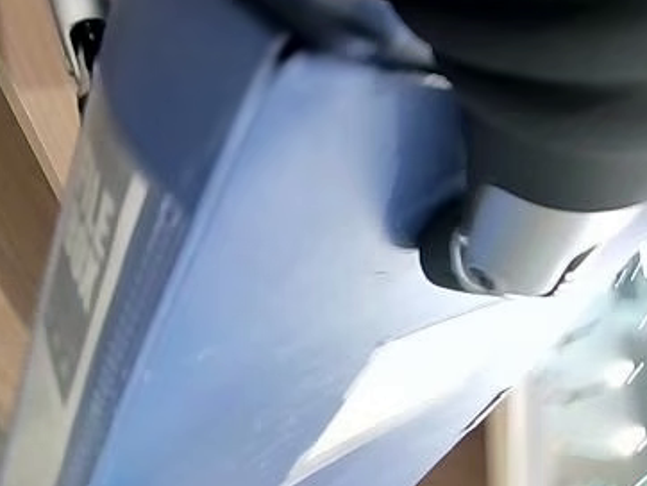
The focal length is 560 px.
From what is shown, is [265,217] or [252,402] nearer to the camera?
[265,217]

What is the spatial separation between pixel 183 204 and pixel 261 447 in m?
0.087

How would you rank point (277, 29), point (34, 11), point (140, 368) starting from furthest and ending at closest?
point (34, 11) → point (140, 368) → point (277, 29)

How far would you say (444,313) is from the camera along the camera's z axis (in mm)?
140

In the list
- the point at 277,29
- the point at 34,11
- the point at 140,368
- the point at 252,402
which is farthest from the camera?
the point at 34,11

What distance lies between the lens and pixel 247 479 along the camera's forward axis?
6.05 inches

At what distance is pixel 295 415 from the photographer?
0.143 metres

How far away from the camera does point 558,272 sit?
103 millimetres

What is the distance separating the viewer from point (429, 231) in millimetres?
112

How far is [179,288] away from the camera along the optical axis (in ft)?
0.291

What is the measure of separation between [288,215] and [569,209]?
4.1cm

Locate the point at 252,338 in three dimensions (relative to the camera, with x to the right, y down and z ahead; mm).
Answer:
(-14, 19, 109)

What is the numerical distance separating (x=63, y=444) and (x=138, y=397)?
26mm

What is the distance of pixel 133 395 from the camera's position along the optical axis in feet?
0.333

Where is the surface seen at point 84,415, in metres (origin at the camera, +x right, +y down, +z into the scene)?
(-0.047, 0.034, 0.107)

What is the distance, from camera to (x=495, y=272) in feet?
0.330

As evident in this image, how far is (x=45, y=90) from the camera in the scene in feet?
1.587

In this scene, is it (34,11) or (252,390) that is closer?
(252,390)

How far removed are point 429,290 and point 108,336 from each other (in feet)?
0.230

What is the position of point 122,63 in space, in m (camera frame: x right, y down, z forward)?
(-0.032, -0.029, 0.086)

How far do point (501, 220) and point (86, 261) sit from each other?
0.071 m

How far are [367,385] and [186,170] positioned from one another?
0.090 m
